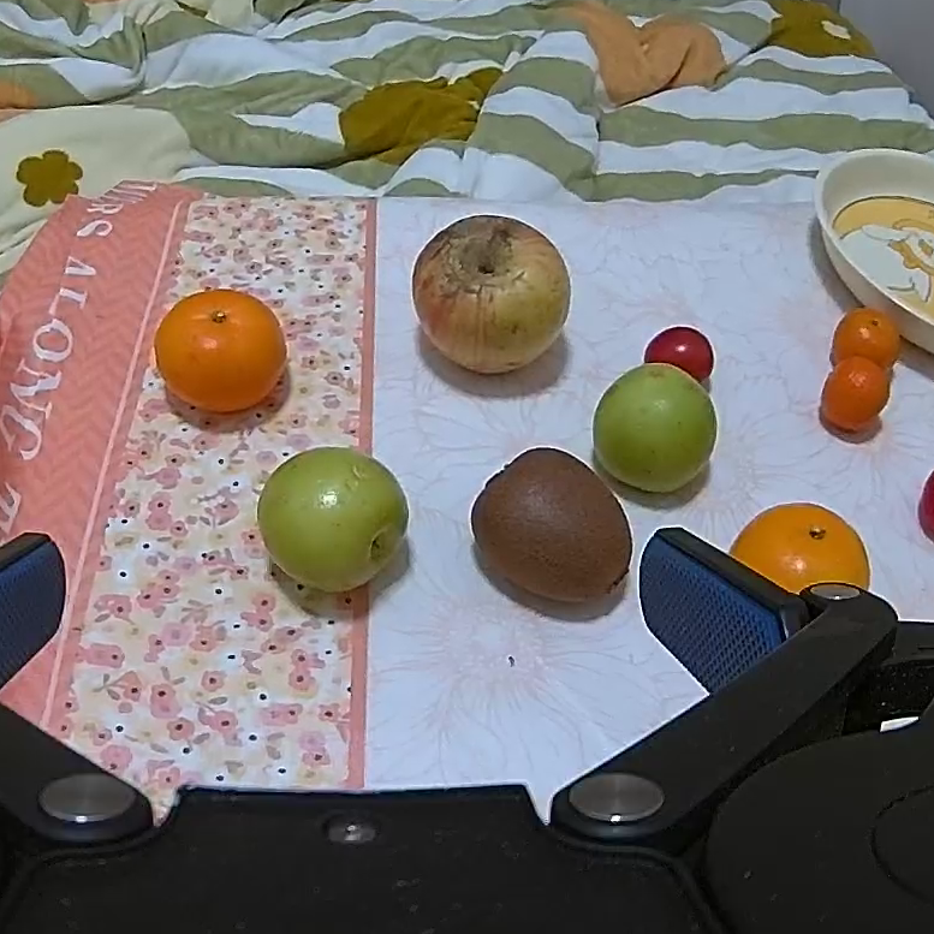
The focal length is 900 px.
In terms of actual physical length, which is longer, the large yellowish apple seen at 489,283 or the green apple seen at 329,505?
the large yellowish apple
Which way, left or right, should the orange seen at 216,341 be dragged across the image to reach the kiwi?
right
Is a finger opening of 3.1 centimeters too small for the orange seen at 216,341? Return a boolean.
true
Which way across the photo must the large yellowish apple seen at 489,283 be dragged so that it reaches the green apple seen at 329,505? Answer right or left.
left
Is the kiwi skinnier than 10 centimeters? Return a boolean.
true
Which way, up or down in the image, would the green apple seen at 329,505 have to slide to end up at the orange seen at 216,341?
up
